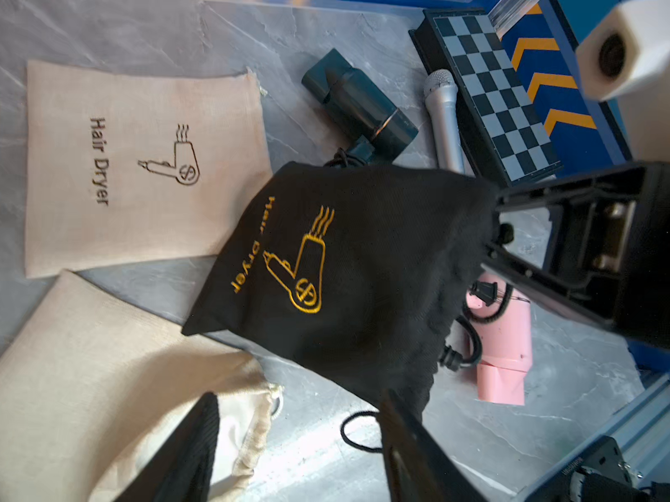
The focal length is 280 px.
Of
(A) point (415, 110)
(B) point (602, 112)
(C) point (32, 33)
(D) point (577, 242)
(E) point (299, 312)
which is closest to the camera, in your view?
(D) point (577, 242)

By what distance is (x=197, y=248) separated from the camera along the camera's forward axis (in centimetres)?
28.9

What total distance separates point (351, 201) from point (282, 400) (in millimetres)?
221

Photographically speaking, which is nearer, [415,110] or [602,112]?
[415,110]

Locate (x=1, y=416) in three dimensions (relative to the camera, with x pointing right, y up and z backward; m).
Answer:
(-0.258, -0.121, -0.190)

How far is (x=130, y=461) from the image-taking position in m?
0.201

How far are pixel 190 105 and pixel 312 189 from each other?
0.218 m

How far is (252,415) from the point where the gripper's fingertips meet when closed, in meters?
0.222

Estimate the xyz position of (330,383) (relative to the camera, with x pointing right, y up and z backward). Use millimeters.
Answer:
(-7, -141, -324)

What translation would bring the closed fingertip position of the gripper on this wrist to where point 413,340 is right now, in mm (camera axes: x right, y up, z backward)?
(54, 3, -67)

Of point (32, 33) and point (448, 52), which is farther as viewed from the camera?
point (448, 52)

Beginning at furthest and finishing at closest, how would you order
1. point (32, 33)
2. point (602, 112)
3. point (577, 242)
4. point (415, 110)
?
point (602, 112), point (415, 110), point (32, 33), point (577, 242)

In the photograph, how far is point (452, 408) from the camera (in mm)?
386

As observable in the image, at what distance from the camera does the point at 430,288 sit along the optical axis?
0.153 meters

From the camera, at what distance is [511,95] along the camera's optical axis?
52.6 centimetres

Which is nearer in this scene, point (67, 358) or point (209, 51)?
point (67, 358)

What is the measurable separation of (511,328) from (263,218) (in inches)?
12.68

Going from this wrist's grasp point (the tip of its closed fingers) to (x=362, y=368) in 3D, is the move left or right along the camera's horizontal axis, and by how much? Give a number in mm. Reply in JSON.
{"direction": "right", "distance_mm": 28}

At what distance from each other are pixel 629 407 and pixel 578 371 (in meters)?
0.117

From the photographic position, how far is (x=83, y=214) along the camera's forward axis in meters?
0.249

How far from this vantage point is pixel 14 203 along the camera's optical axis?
23.0cm

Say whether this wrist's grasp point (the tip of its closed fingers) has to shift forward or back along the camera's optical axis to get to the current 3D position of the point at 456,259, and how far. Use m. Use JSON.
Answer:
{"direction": "forward", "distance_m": 0.055}

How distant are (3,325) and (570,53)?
934 millimetres

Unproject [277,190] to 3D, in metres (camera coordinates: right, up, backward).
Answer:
(-0.053, 0.051, -0.246)

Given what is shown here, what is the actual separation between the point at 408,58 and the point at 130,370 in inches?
22.86

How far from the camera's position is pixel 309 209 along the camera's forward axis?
20.8 cm

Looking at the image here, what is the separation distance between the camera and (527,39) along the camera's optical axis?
2.135 feet
